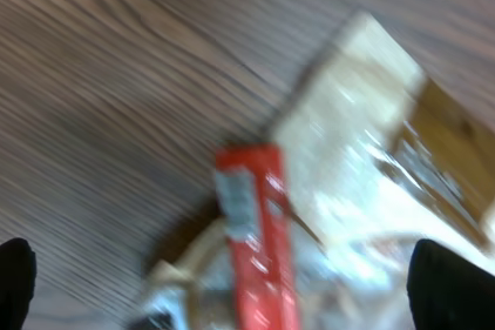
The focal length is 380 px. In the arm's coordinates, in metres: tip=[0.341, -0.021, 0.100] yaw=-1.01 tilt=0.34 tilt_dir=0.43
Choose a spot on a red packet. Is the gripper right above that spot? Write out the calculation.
Red packet: at (251, 189)
Spot straight below the gripper: (206, 166)
Offset right in the image ≈ 0.022 m
Offset up in the image ≈ -0.007 m
Image right, in the arm's axes = (cos(yaw), sin(yaw)) = (cos(-1.01), sin(-1.01)) = (0.532, -0.847)
Image up, in the arm's axes = (-sin(yaw), cos(yaw)) = (0.847, 0.532)
Move = offset right · image right + offset up · image up = 0.022 · (0.532, -0.847) + (-0.007) · (0.847, 0.532) = (0.006, -0.022) m
New position = tip + move = (0.341, -0.021) + (0.006, -0.022) = (0.347, -0.043) m
Length of the move = √(0.006² + (-0.022)²) = 0.023 m
Lined up (within 0.02 m)? 0.023 ≥ 0.02, so no
